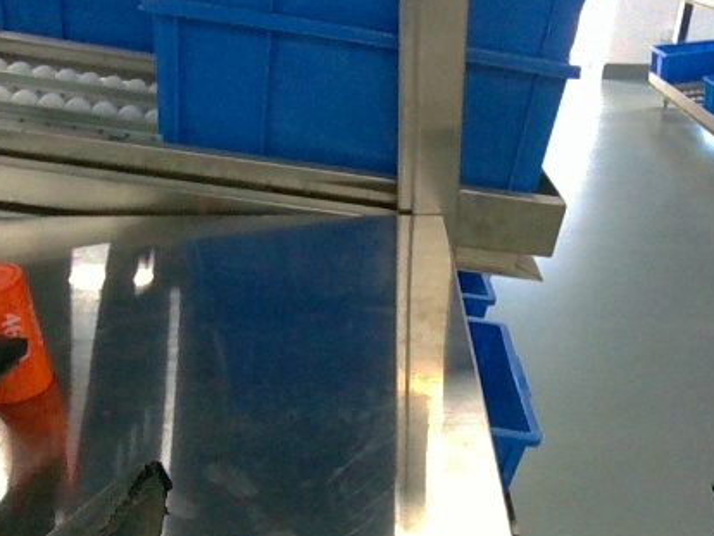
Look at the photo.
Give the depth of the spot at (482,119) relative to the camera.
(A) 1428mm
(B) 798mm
(B) 798mm
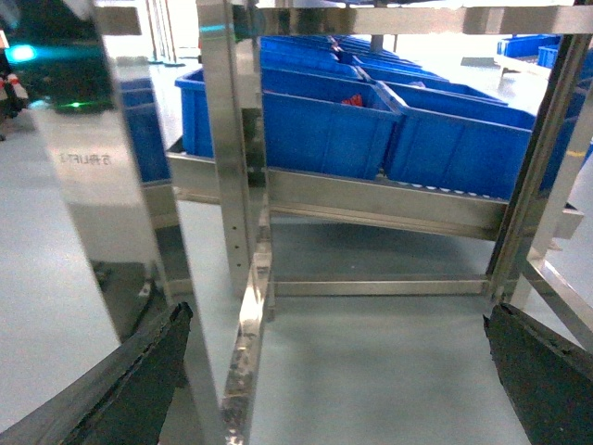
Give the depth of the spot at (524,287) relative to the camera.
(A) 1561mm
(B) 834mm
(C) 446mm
(B) 834mm
